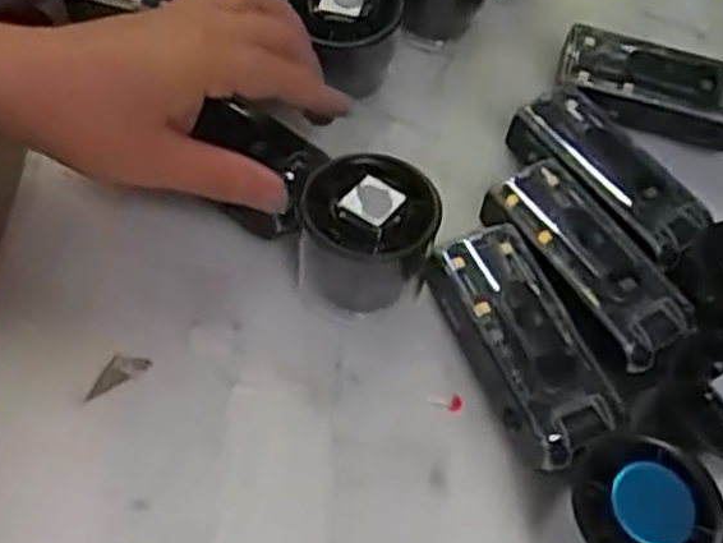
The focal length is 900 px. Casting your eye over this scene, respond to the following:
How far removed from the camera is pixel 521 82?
1.621ft

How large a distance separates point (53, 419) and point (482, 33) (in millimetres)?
312

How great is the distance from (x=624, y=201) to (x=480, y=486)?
6.26 inches

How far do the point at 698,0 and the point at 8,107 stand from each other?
47.8 cm

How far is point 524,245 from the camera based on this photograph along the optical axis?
1.373 ft

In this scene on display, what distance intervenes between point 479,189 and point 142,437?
0.211 meters

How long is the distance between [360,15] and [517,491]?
23.0cm

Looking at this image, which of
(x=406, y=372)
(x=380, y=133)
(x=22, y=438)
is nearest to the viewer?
(x=22, y=438)

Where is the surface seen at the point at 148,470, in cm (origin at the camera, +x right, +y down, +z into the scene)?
(-8.4, 7.9, 36.4)

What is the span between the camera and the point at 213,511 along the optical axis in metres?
0.363

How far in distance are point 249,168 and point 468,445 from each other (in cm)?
14.9

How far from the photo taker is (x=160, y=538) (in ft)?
1.161

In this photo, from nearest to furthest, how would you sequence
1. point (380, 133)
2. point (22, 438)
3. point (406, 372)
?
point (22, 438), point (406, 372), point (380, 133)

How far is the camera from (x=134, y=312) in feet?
1.301

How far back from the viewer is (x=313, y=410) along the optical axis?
392 millimetres

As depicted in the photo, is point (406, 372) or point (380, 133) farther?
point (380, 133)

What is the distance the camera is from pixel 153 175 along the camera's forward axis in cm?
36.5

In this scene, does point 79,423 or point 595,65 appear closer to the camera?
point 79,423

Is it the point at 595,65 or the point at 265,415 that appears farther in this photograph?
the point at 595,65

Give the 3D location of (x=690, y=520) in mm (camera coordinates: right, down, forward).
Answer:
(120, 91, 329)

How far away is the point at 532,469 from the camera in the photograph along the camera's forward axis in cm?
37.2

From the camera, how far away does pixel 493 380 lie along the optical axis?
1.271 feet

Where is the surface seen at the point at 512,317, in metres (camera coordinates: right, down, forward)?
(0.066, 0.020, 0.390)
